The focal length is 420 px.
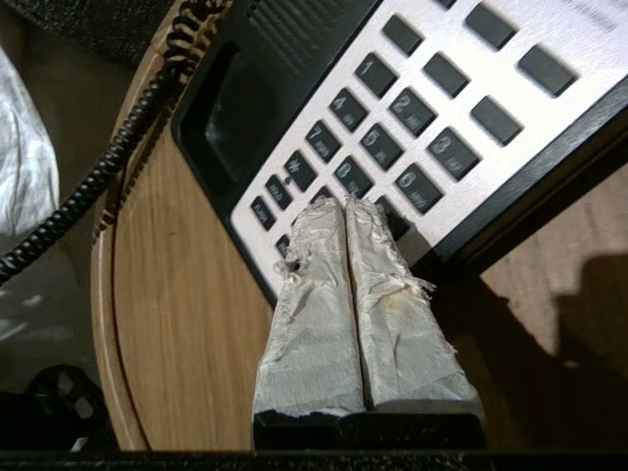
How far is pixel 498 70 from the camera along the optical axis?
12.5cm

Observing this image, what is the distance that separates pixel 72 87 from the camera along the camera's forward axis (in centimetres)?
43.9

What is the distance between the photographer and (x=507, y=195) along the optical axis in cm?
12.5

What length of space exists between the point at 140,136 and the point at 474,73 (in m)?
0.230

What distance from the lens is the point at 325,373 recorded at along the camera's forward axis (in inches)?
2.92

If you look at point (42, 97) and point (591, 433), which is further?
point (42, 97)

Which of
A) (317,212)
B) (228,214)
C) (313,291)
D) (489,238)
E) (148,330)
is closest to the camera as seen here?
(313,291)

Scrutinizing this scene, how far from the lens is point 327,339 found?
0.080 m

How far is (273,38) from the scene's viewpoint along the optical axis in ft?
0.591

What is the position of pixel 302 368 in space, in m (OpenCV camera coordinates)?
(-0.002, 0.024, 0.075)

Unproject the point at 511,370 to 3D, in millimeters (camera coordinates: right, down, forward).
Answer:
(75, 52, 160)

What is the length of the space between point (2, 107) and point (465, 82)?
16.81 inches

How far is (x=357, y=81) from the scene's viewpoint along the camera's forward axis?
155mm

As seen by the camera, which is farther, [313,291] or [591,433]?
[591,433]

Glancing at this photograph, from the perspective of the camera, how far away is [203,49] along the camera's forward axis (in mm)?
252

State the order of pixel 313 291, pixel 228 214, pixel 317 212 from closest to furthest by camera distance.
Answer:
1. pixel 313 291
2. pixel 317 212
3. pixel 228 214

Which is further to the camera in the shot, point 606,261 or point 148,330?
point 148,330

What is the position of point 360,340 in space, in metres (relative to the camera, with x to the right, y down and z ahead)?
(0.009, 0.021, 0.083)

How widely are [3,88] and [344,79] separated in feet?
1.157

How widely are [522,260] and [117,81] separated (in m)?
0.471

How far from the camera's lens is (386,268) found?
0.096 metres

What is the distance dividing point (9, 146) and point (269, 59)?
35.8 centimetres

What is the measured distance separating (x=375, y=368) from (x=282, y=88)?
134mm
